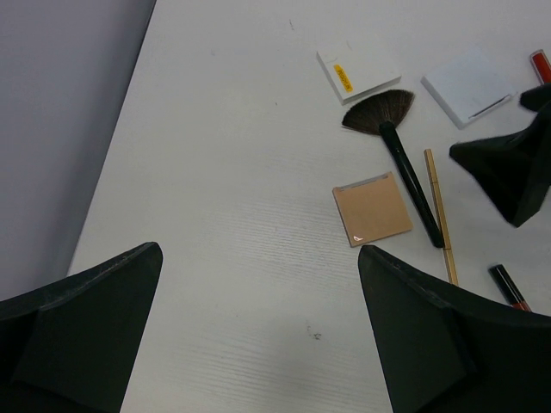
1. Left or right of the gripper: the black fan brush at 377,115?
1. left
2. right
2.
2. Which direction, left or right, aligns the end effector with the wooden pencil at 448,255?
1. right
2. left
1.
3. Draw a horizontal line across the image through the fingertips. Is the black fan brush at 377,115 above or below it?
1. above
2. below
1.
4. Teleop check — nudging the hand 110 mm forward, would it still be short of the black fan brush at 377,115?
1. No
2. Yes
2.
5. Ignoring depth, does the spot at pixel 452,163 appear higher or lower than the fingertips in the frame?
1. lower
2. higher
2.
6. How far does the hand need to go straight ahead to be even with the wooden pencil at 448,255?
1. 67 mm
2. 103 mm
2.
